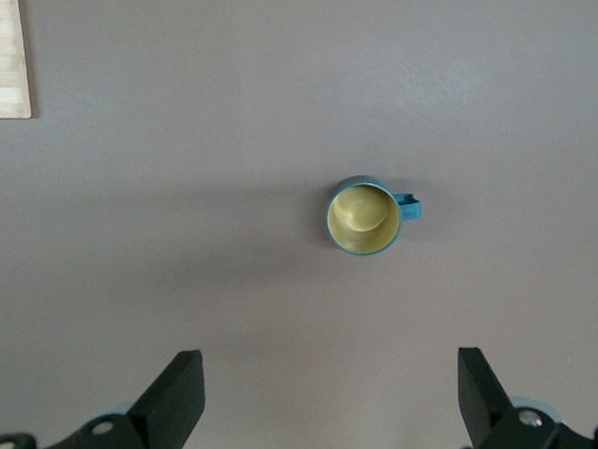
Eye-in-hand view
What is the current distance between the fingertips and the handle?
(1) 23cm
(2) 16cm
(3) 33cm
(3)

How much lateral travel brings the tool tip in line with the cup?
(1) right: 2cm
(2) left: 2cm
(1)

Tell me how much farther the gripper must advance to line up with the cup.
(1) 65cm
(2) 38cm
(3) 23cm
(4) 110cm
(2)

